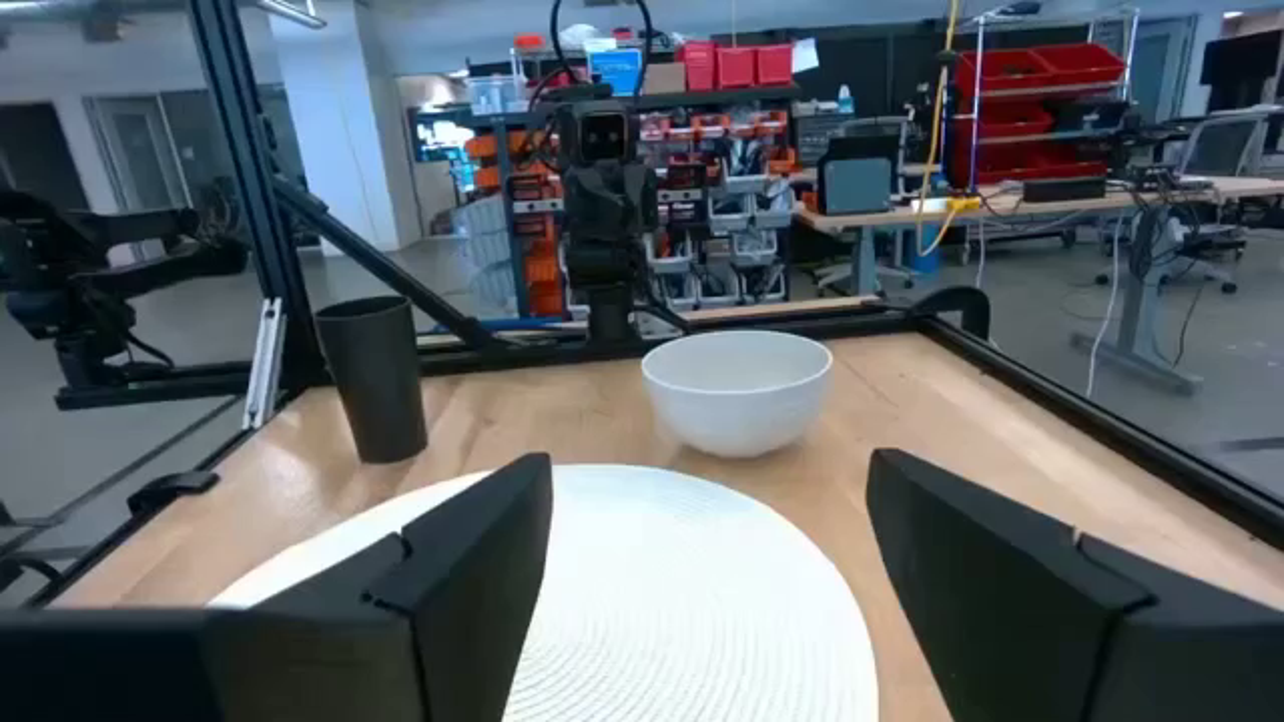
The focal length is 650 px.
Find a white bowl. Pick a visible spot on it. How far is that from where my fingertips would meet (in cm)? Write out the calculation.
Where the fingertips would meet: at (706, 475), depth ≈ 10.9 cm
White bowl: at (747, 404), depth ≈ 44.7 cm
Ahead = object depth − fingertip depth = 44.7 − 10.9 = 33.8 cm
Right of the fingertips ≈ 6.1 cm
Down from the fingertips ≈ 0.9 cm
Distance = √(ahead² + right² + down²) = √(33.8² + 6.1² + 0.9²) = 34.4 cm
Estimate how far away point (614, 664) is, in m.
0.31
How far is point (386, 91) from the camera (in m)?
4.79
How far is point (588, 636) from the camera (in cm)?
33.2
